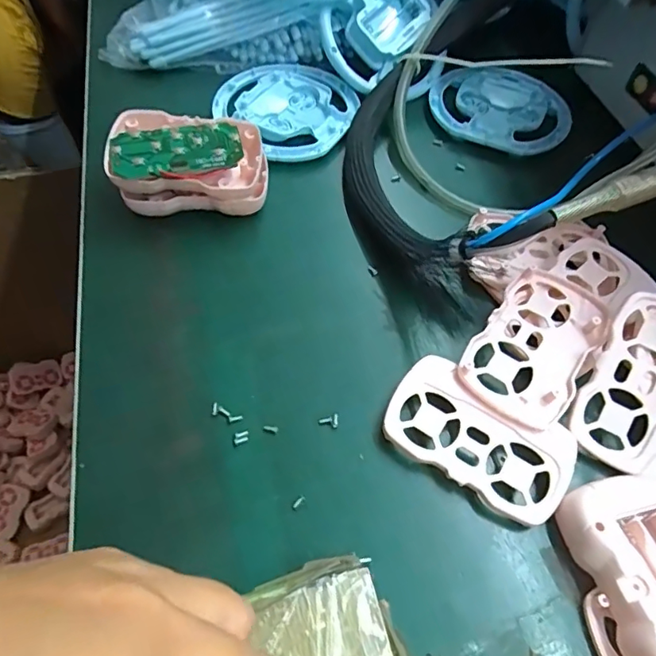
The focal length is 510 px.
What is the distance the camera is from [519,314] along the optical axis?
0.280 metres

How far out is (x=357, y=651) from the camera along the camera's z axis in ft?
0.617

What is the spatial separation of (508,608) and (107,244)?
0.297 meters

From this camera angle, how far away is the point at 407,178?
367 mm

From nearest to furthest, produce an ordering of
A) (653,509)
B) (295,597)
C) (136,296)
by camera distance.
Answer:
(295,597)
(653,509)
(136,296)

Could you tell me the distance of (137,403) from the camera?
25.8 centimetres

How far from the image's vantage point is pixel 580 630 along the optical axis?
0.216 metres

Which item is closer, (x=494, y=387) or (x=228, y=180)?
(x=494, y=387)

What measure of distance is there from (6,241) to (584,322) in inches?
31.00

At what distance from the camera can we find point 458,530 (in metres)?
0.238

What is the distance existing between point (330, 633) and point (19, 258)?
2.620 ft

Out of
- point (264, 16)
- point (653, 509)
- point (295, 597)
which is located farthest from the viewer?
point (264, 16)

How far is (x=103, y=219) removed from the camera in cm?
33.0

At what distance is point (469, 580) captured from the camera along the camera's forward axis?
22.5 centimetres

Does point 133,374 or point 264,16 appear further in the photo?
point 264,16

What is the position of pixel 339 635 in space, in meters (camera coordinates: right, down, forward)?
(0.004, 0.115, 0.190)

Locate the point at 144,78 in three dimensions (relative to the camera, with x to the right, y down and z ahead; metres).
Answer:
(-0.149, -0.202, 0.414)

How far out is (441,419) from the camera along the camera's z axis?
0.253 meters

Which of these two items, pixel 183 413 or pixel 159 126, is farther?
pixel 159 126

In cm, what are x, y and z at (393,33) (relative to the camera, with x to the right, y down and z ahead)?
(5.0, -22.6, 39.3)

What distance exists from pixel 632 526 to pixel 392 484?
4.17 inches

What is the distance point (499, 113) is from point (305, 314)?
243mm

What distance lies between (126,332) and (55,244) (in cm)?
60.6
